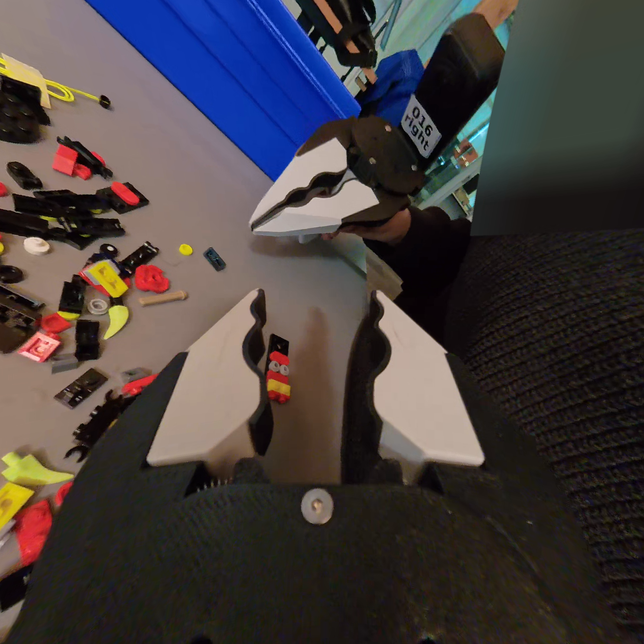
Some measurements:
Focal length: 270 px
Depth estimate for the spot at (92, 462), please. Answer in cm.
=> 6.0
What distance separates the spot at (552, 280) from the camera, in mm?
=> 170
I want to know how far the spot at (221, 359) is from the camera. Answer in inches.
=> 3.5
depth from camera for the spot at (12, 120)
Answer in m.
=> 0.143
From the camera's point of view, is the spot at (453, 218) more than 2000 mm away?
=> yep
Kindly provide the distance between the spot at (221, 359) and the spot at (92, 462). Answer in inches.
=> 1.5
